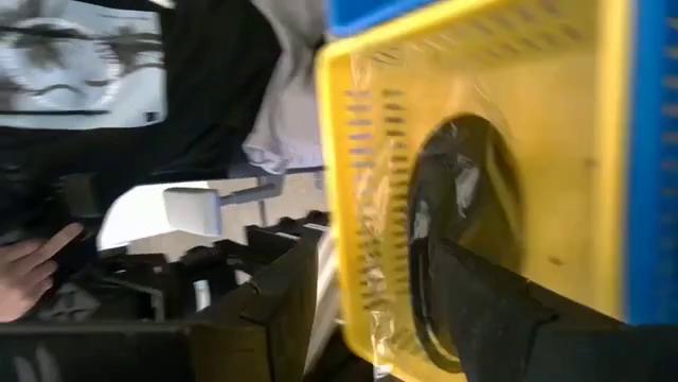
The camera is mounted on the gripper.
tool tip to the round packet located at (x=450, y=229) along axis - 1.2 in
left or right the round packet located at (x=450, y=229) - right
